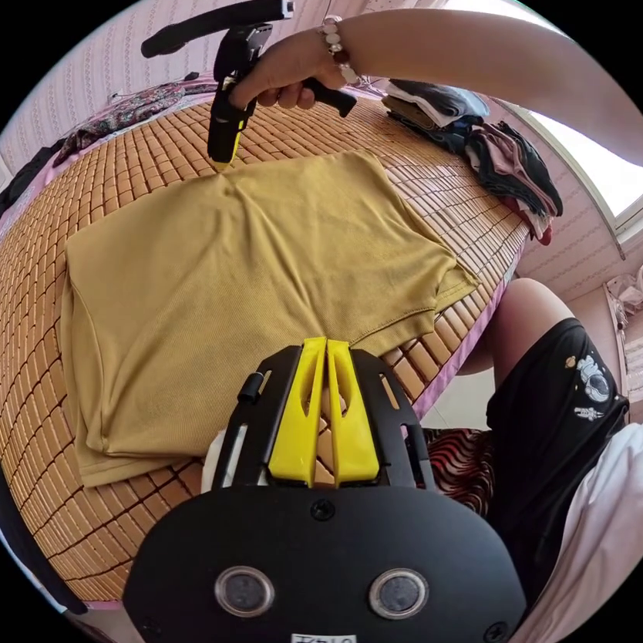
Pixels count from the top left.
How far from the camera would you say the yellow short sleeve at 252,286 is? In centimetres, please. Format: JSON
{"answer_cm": 19.4}

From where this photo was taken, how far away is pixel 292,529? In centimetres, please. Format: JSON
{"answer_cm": 3.7}

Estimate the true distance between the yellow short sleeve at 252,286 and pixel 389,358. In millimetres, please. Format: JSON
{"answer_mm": 145}

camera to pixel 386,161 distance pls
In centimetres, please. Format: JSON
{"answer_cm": 36.2}

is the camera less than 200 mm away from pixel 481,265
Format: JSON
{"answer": false}

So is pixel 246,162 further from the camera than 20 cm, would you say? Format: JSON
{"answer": true}

